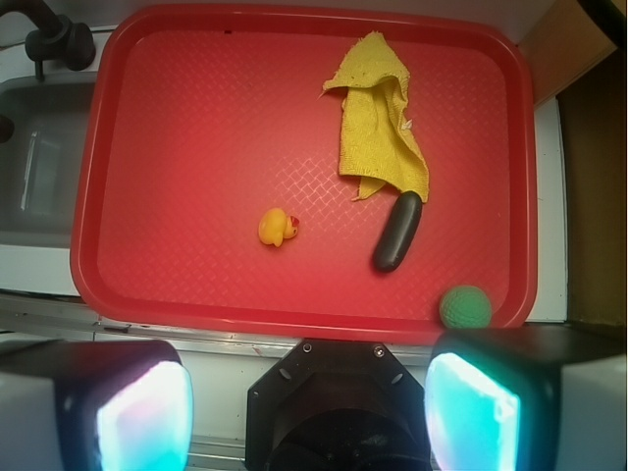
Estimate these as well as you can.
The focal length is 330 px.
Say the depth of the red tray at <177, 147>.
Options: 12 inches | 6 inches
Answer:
12 inches
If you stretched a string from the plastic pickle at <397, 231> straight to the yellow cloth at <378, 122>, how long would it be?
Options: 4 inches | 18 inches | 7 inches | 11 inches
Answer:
4 inches
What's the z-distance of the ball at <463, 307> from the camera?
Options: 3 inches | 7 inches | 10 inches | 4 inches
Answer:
10 inches
